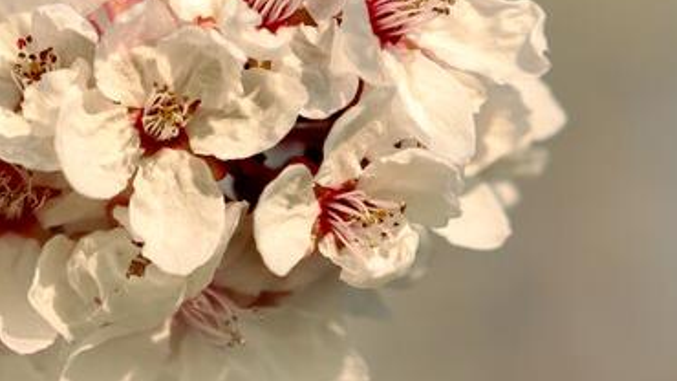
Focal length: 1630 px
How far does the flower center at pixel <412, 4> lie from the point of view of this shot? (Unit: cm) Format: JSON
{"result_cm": 14}
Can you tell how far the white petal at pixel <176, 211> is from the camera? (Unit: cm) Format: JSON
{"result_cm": 14}
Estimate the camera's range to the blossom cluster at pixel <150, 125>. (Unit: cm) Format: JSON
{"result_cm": 14}
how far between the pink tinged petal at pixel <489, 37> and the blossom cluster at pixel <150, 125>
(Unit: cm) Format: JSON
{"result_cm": 3}
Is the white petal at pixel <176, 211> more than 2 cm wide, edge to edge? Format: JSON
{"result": false}
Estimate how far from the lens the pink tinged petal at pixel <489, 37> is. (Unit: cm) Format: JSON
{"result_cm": 15}
